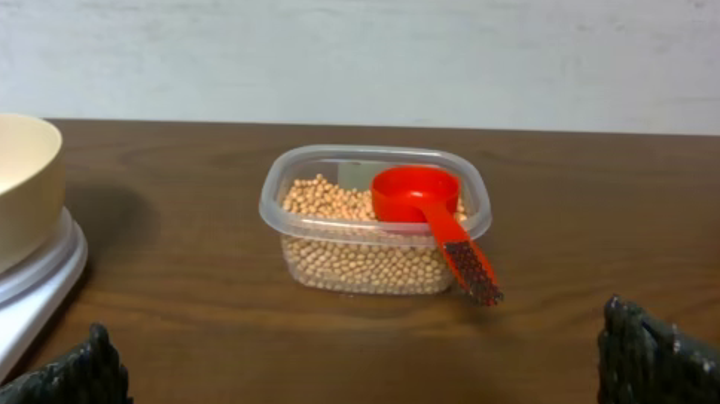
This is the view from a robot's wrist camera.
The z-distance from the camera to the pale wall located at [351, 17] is 55.0 cm.
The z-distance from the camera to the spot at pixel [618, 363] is 8.6 cm.
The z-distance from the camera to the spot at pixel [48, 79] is 58.0 cm.
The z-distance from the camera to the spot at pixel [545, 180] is 51.5 cm.
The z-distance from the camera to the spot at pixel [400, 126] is 62.1 cm.
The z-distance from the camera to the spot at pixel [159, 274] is 36.6 cm.
